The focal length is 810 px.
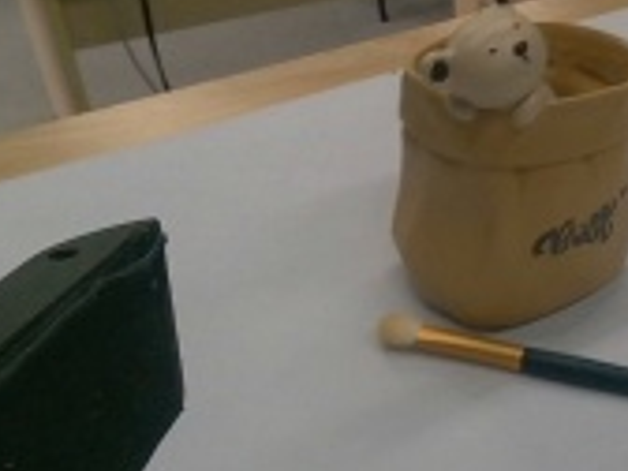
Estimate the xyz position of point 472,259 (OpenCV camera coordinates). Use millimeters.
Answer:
(48, 7, 244)

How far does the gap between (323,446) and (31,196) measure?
19.9cm

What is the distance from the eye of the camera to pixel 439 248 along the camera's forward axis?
0.251 meters

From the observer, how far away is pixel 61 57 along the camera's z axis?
61.93 inches

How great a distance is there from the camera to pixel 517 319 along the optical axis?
9.96 inches

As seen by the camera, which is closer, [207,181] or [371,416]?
[371,416]

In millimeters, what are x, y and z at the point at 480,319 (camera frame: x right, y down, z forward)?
(53, 27, 253)

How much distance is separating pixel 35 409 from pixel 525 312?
0.198 m

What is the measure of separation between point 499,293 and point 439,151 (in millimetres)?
48

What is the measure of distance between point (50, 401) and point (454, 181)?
17.7cm

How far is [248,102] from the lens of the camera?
1.575 ft

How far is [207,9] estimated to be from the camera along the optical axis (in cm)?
161.7

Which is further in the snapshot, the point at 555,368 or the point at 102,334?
the point at 555,368

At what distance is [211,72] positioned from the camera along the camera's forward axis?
7.585 ft

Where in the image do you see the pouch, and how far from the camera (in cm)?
(525, 188), 22.9 cm

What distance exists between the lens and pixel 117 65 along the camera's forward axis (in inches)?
94.51

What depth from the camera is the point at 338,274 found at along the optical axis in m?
0.296

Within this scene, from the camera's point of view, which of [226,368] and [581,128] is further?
[226,368]
